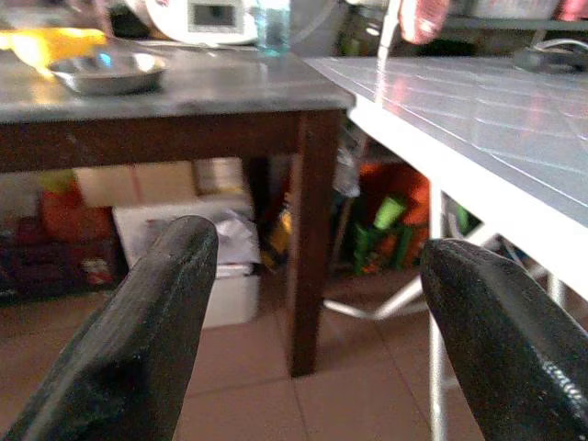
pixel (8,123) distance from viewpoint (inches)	18
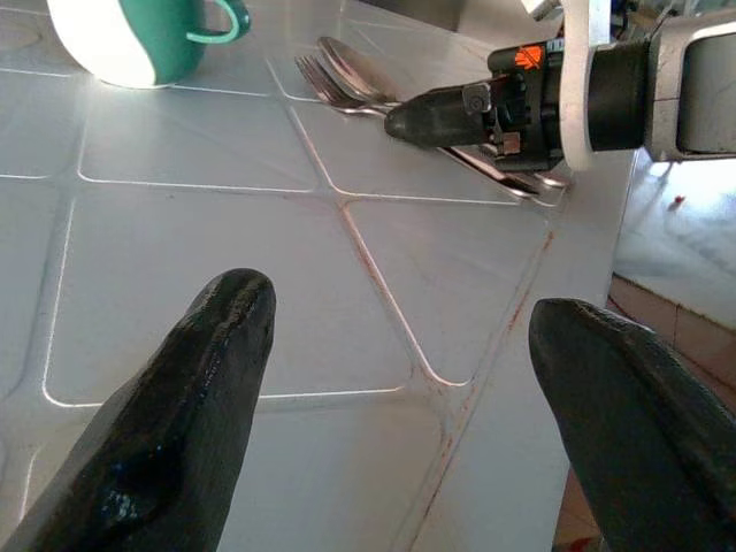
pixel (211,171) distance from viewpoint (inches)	8
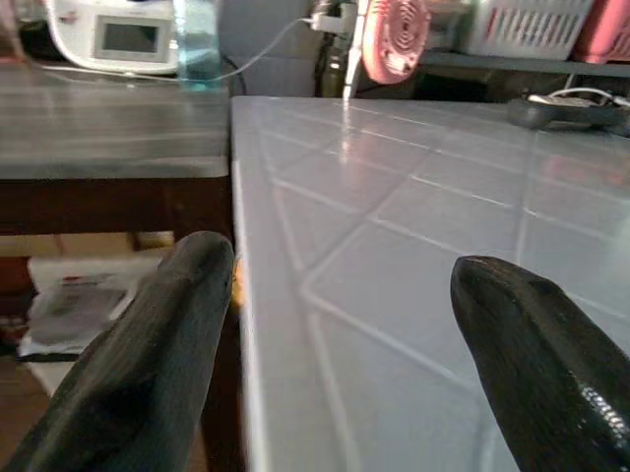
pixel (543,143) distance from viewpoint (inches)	22
